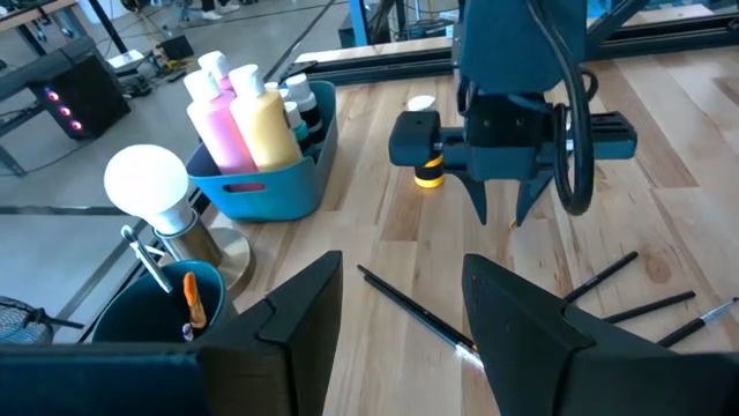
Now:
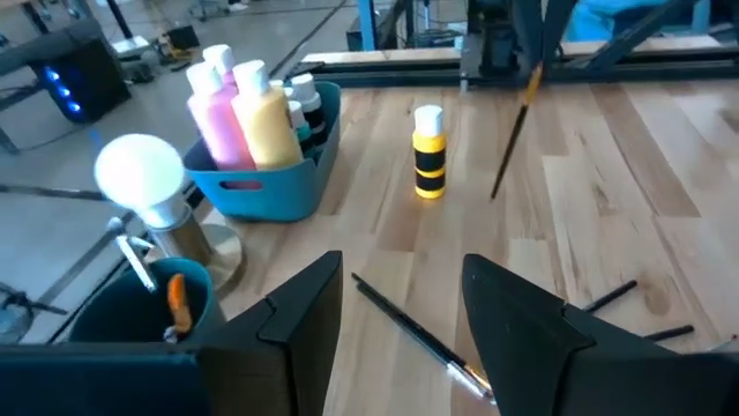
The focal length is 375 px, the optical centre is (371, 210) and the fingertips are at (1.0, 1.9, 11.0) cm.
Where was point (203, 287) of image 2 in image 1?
[216, 286]
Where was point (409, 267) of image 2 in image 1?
[413, 256]
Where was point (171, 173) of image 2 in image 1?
[176, 181]
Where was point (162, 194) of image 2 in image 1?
[169, 202]
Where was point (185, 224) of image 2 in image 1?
[193, 229]
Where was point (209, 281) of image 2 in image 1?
[220, 281]
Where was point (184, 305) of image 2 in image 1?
[197, 303]
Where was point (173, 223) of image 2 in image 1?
[182, 229]
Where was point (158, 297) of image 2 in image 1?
[174, 296]
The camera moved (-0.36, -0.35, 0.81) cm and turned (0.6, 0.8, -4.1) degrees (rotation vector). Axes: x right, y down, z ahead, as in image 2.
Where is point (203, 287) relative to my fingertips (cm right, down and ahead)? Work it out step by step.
Same point in image 1: (216, 286)
Lens distortion: small
Corrected for the turn = (216, 286) rotated by (-0.6, -0.8, 4.1) degrees = (204, 279)
Shift in y = 279 - 287 = -8 px, too small to triangulate
Depth by eye ≈ 23.2 cm
Right of the camera = (x - centre x) * depth / focal length = (203 - 371) * 23.2 / 375 = -10.4 cm
Down from the camera = (y - centre y) * depth / focal length = (287 - 210) * 23.2 / 375 = 4.8 cm
Offset = (right, down, depth) - fingertips = (-10.4, 4.8, 23.2) - (1.0, 1.9, 11.0) = (-11.4, 2.9, 12.2) cm
Between the fingers? no
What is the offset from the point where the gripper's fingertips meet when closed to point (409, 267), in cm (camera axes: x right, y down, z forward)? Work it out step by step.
Same point in image 1: (413, 256)
Lens distortion: small
Corrected for the turn = (413, 256) rotated by (-0.6, -0.8, 4.1) degrees = (404, 263)
Shift in x = 404 - 409 = -5 px, too small to triangulate
Depth by eye ≈ 34.8 cm
Right of the camera = (x - centre x) * depth / focal length = (409 - 371) * 34.8 / 375 = 3.5 cm
Down from the camera = (y - centre y) * depth / focal length = (267 - 210) * 34.8 / 375 = 5.3 cm
Offset = (right, down, depth) - fingertips = (3.5, 5.3, 34.8) - (1.0, 1.9, 11.0) = (2.5, 3.4, 23.8) cm
Between the fingers? no
